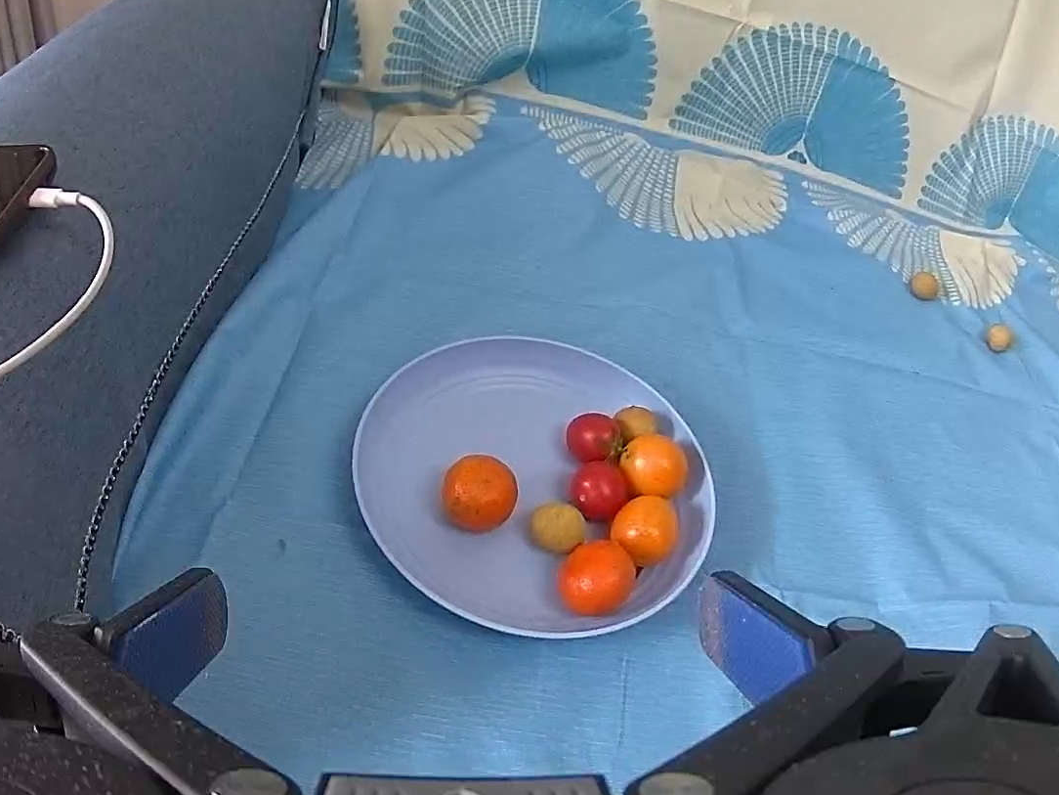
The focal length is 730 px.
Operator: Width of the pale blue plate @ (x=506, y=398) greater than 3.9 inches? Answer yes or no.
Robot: yes
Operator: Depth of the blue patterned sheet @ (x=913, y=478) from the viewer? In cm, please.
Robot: About 42.8 centimetres.
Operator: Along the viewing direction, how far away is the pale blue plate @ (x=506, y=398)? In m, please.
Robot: It's about 0.424 metres away.
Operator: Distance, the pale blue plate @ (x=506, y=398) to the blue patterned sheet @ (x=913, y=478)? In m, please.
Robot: The distance is about 0.286 metres.
